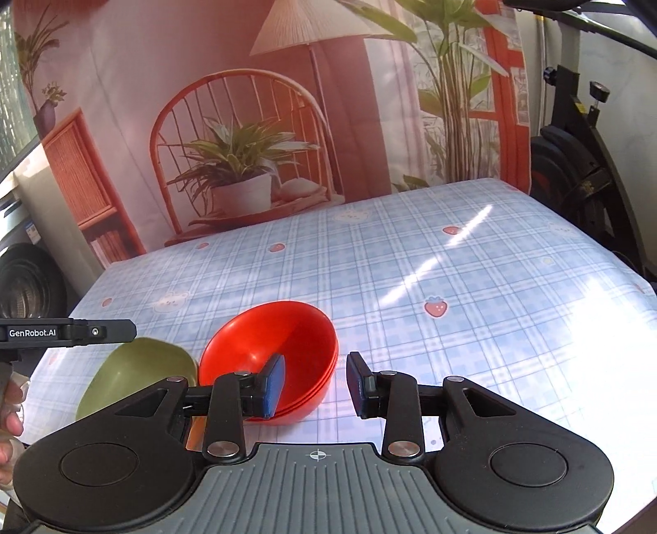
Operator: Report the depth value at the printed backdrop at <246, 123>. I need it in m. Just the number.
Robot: 0.576
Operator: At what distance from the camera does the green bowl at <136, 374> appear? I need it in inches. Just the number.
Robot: 11.7
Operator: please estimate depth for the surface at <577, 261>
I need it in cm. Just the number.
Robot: 29.7
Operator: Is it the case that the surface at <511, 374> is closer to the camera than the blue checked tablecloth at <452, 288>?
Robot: Yep.
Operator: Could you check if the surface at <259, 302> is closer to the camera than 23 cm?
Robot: Nope.
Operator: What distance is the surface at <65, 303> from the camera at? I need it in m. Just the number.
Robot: 1.115
